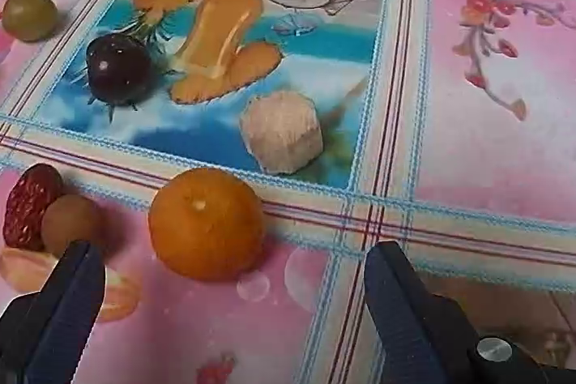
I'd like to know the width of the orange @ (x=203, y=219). The orange @ (x=203, y=219) measures 3.1 centimetres across.
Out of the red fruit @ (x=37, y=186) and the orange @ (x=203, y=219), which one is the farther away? When the red fruit @ (x=37, y=186) and the orange @ (x=203, y=219) are compared by camera distance, the farther is the red fruit.
